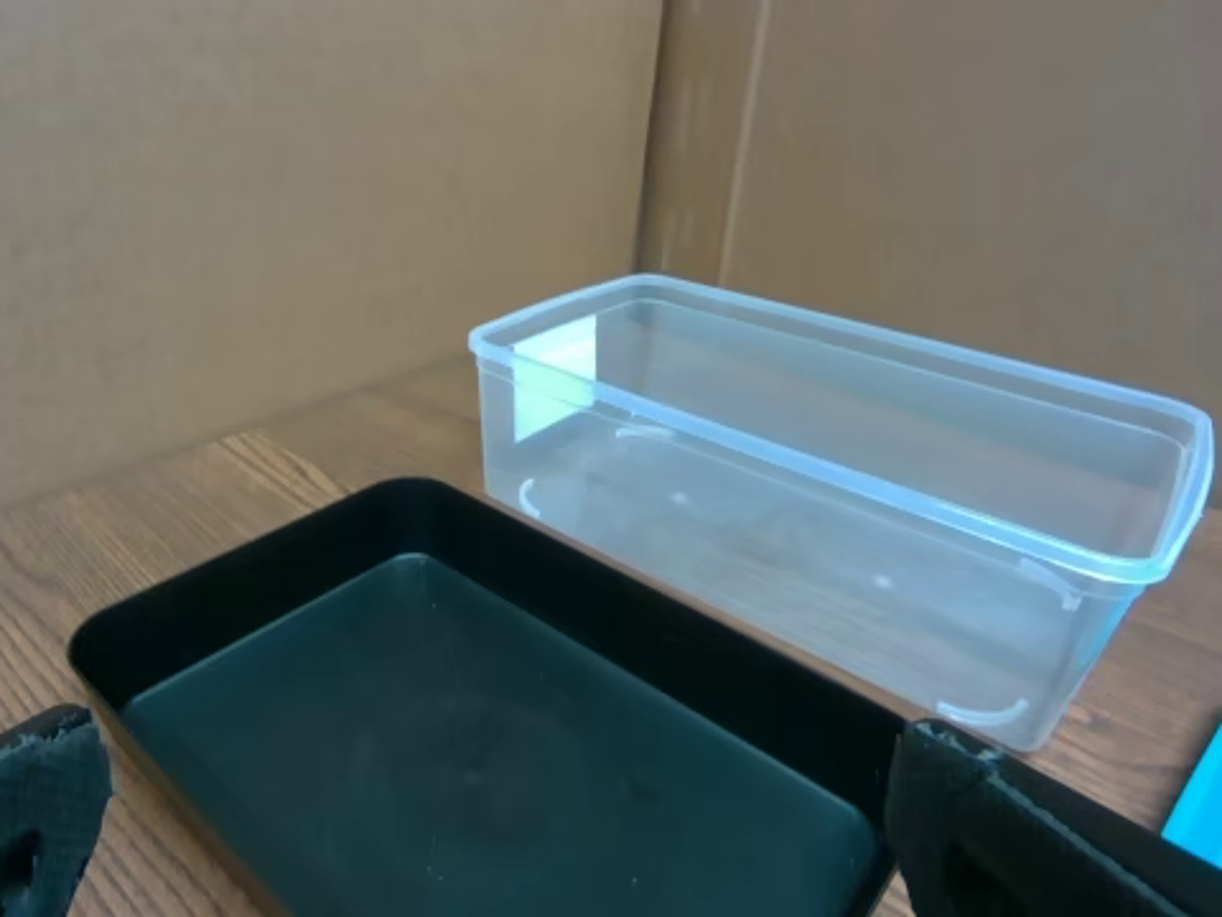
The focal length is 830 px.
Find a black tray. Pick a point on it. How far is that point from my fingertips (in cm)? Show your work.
Where the fingertips would meet: at (494, 753), depth ≈ 9.5 cm
Black tray: at (512, 747), depth ≈ 32.2 cm
Forward = object depth − fingertip depth = 32.2 − 9.5 = 22.7 cm
Right of the fingertips ≈ 0.5 cm
Down from the fingertips ≈ 7.8 cm
Distance = √(forward² + right² + down²) = √(22.7² + 0.5² + 7.8²) = 24.0 cm
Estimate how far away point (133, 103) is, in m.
0.445
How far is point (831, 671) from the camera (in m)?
0.366
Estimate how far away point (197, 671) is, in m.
0.355
